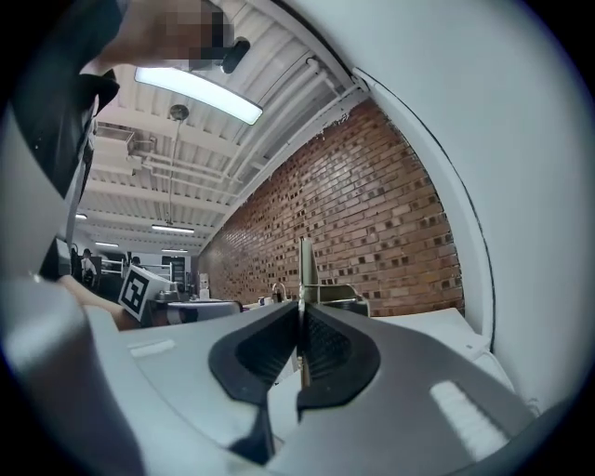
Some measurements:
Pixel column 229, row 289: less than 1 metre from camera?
No

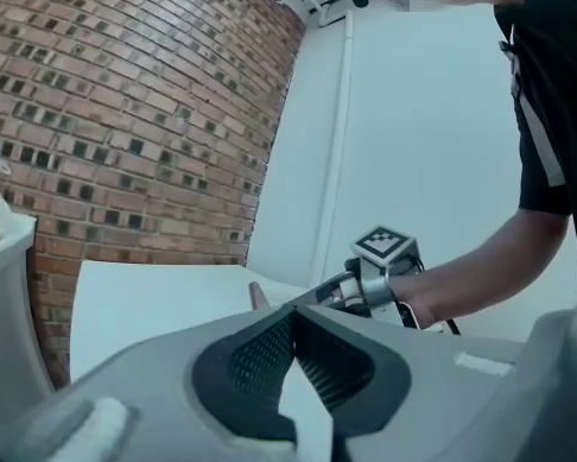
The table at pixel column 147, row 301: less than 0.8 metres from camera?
Yes

